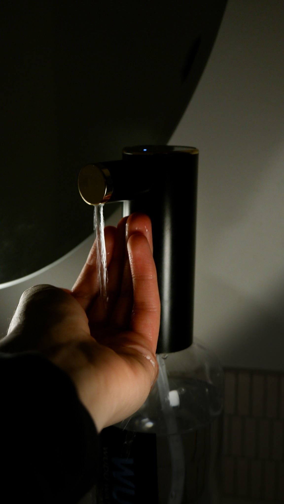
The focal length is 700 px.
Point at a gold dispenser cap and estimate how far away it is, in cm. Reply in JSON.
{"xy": [95, 184], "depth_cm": 38.2}
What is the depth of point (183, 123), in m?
0.511
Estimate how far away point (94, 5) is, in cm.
46.6
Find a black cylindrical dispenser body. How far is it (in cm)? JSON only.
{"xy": [169, 233], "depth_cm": 43.4}
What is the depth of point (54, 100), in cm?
49.0
